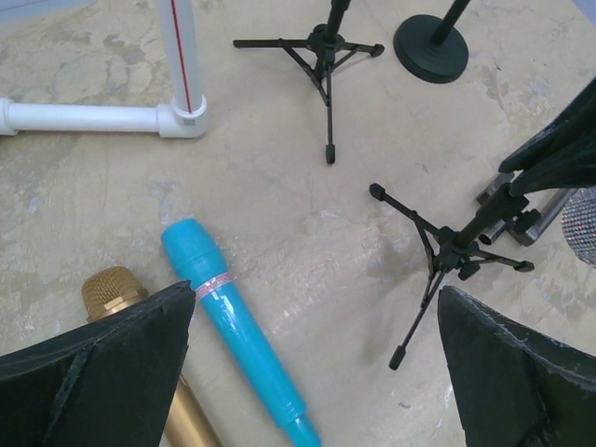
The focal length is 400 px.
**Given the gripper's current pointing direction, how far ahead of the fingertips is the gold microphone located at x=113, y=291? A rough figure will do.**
4 inches

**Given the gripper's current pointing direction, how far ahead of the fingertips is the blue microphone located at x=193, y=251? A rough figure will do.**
5 inches

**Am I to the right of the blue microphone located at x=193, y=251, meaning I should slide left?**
Yes

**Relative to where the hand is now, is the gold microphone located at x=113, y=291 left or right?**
Left

